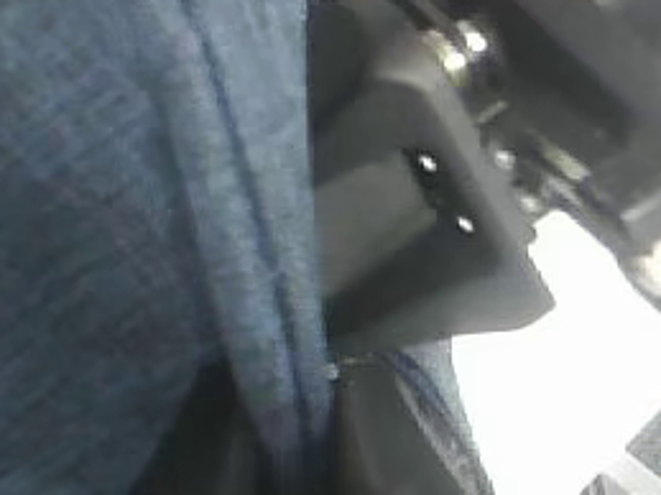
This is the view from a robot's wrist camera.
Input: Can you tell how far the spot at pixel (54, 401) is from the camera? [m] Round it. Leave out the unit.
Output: 0.12
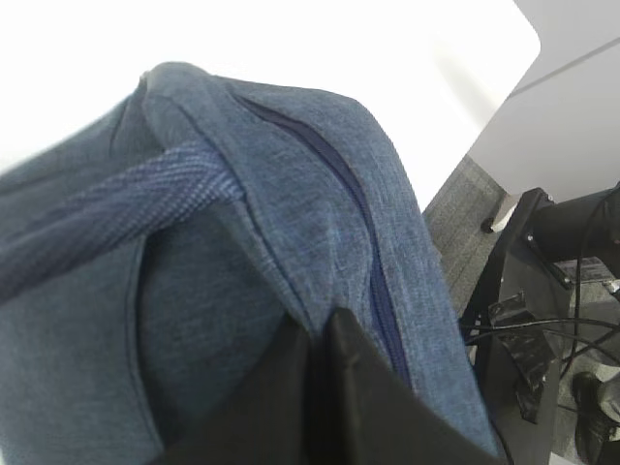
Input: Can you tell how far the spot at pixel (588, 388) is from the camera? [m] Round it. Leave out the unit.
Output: 1.57
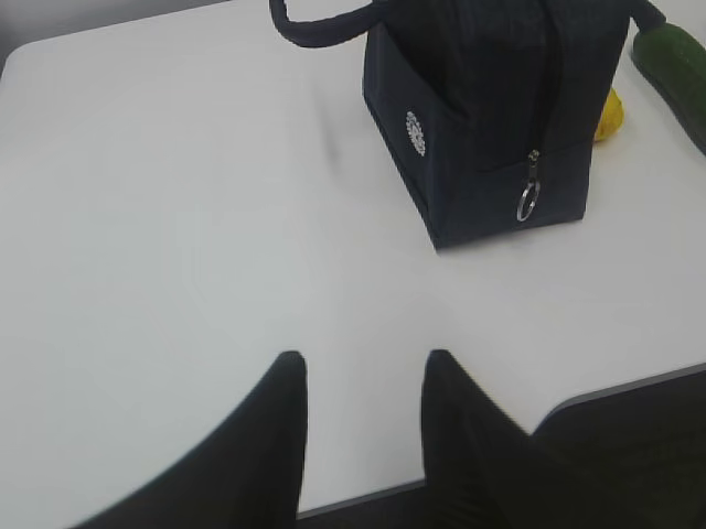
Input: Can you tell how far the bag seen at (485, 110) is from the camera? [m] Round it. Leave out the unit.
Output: 0.32
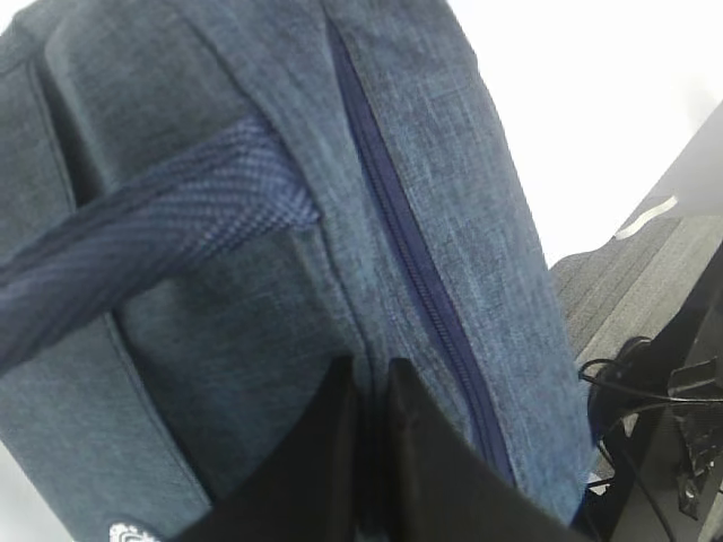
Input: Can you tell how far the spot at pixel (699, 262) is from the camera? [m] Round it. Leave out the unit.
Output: 1.73
